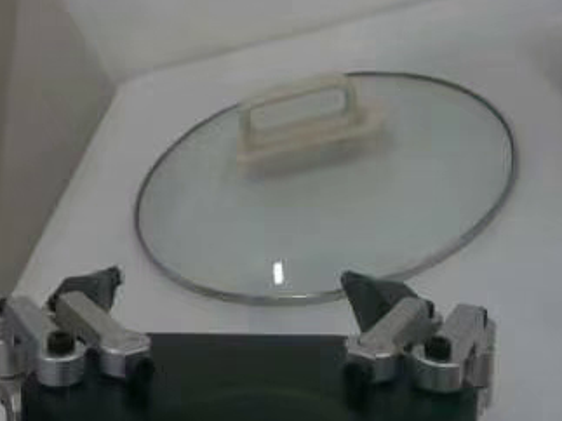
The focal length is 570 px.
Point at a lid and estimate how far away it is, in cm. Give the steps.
Position in the image: (341, 176)
Edges: (142, 241), (511, 133)
Size in pixels = sqrt((511 - 142)^2 + (241 - 133)^2) = 384 px
Real size ≈ 26.8 cm
Depth = focal length * real size / size in pixels = 570 * 26.8 / 384 = 39.8 cm
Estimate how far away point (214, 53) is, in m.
0.701
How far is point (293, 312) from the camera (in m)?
0.318
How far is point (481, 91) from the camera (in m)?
0.454
